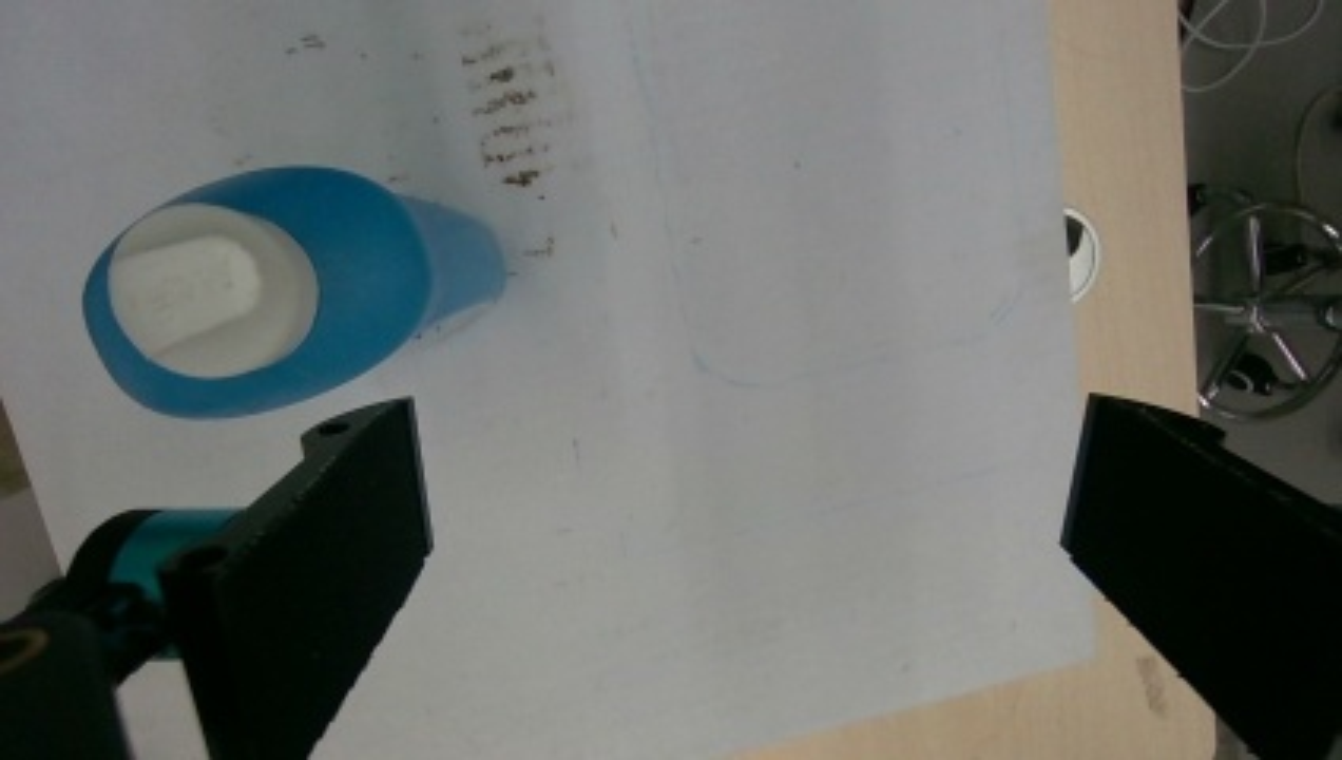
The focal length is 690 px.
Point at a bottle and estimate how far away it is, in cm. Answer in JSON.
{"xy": [270, 292], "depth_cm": 12.5}
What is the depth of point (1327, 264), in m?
1.046
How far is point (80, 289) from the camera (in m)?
0.295
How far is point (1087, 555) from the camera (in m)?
0.095
